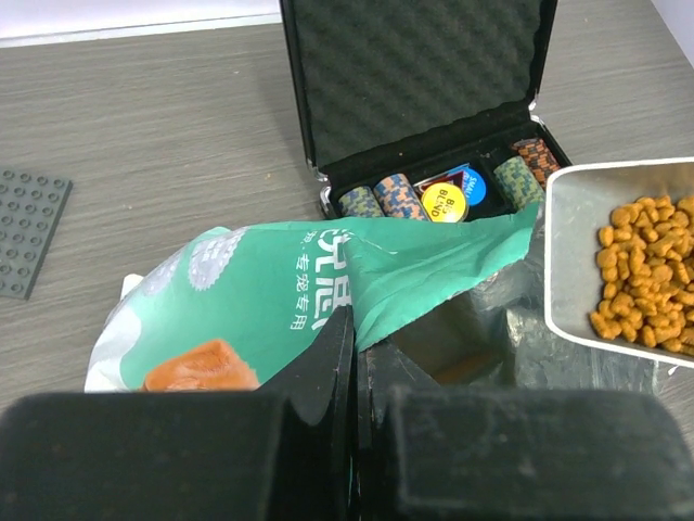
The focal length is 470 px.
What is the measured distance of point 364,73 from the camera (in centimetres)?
45.2

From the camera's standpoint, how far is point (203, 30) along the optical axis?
58.9cm

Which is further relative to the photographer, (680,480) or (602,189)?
(602,189)

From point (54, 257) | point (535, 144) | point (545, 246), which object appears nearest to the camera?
point (545, 246)

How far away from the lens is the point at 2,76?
0.525 meters

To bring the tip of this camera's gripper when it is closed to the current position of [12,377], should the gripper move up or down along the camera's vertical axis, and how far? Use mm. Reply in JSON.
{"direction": "down", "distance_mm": 85}

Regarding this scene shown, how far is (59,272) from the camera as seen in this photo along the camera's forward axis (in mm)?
459

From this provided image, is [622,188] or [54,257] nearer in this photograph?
[622,188]

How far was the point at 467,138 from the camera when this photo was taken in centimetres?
54.5

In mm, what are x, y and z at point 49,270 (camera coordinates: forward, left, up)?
(459, 287, -10)

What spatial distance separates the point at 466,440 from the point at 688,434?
0.611 meters

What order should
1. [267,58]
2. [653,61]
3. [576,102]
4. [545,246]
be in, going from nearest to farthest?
[545,246] → [267,58] → [576,102] → [653,61]

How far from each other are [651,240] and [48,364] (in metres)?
0.474

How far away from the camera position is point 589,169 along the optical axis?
15.7 centimetres

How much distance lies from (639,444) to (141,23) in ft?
2.239

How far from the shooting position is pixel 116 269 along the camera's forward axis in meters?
0.469

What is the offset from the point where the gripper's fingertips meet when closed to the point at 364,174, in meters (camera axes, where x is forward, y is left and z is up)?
(0.353, -0.018, 0.111)

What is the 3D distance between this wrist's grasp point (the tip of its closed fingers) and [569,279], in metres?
0.076

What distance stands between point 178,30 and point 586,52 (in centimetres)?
57.1

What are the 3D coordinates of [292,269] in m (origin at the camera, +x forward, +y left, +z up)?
(0.175, 0.020, -0.003)

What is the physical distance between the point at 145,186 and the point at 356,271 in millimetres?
422

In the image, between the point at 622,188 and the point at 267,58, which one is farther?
the point at 267,58

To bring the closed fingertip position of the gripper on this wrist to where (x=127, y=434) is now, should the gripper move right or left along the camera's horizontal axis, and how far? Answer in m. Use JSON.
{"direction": "left", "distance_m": 0.017}

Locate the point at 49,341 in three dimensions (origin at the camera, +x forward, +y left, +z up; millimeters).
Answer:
(436, 273, -74)

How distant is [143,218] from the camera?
1.612 ft

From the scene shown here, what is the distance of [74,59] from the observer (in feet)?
1.796
